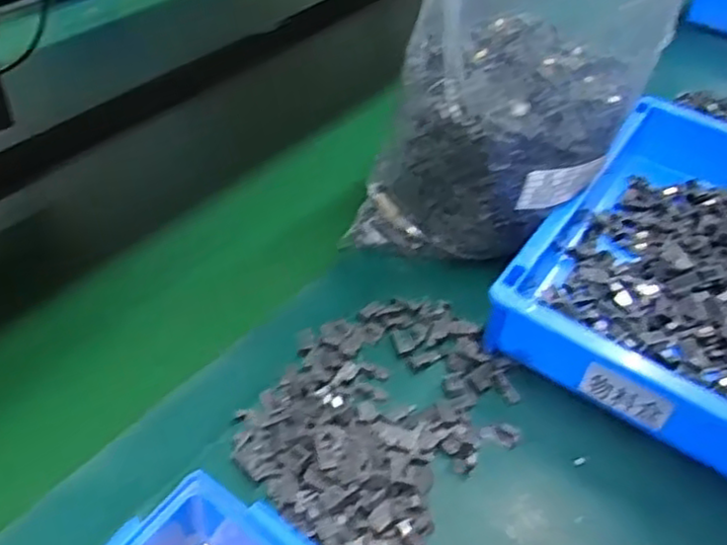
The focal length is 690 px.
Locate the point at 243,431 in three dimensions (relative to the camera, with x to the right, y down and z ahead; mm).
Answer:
(-74, 96, 423)

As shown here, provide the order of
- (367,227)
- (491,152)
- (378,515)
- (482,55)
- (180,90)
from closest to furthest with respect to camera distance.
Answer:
(378,515) < (491,152) < (482,55) < (367,227) < (180,90)

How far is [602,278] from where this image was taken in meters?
0.53

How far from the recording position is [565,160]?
0.47 metres

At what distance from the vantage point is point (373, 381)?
0.47 meters

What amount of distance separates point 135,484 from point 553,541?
0.24 metres

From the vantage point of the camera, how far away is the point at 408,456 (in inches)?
16.54

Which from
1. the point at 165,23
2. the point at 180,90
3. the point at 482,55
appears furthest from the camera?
the point at 165,23

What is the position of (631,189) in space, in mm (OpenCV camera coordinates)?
(229, -74, 613)

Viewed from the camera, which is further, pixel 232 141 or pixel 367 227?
pixel 232 141

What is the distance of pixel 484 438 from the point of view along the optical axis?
0.44 metres

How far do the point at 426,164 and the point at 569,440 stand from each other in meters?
0.20

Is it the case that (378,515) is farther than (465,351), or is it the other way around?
(465,351)

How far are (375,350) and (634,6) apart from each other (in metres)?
0.29

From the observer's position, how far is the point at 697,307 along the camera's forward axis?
50.8cm

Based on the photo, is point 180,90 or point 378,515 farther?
point 180,90

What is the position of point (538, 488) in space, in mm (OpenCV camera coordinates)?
(102, 127, 432)

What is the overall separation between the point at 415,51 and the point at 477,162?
0.346ft

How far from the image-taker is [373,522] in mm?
391

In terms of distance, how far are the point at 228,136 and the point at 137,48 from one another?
277mm

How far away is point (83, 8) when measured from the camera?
92.2 centimetres

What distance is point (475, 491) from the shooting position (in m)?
0.42

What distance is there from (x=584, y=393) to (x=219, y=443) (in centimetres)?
23.2
